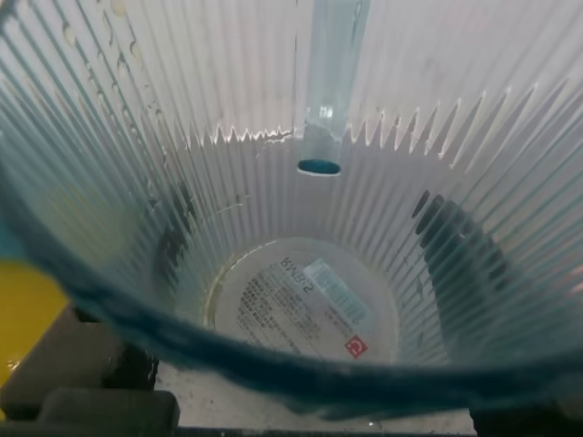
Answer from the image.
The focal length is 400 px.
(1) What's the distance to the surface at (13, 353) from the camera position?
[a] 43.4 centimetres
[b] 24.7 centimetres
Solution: [b] 24.7 centimetres
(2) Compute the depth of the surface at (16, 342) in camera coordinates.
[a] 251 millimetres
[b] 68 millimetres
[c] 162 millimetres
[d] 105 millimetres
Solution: [a] 251 millimetres
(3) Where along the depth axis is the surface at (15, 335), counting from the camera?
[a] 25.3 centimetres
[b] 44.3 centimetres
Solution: [a] 25.3 centimetres
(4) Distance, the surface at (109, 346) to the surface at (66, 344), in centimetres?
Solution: 0.8 centimetres
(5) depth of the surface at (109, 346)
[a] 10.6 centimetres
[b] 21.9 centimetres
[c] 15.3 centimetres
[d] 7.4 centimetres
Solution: [d] 7.4 centimetres
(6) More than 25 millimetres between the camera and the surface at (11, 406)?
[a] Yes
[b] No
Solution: [a] Yes
